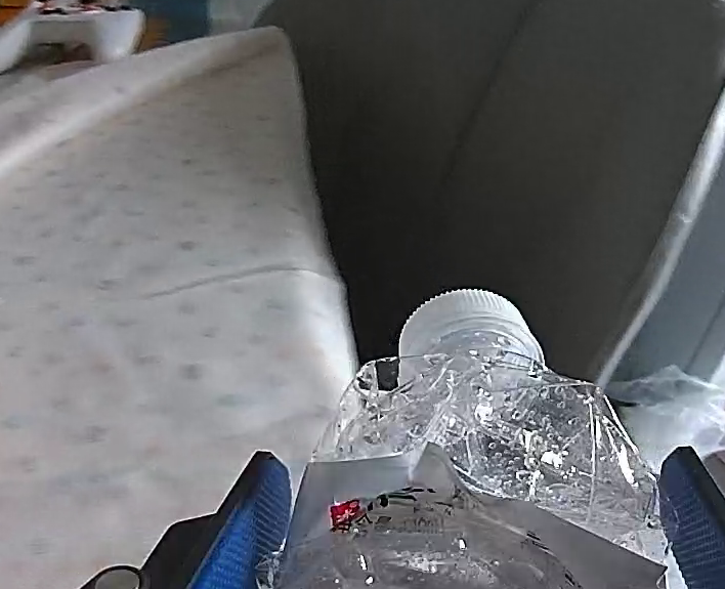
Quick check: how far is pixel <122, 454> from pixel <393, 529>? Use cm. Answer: 15.3
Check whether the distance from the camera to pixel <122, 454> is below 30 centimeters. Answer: yes
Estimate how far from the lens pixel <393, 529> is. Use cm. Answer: 8.9
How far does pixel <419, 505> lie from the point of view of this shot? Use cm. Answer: 9.1
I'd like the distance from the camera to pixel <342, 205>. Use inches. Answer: 22.5
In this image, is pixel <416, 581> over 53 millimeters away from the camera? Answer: yes
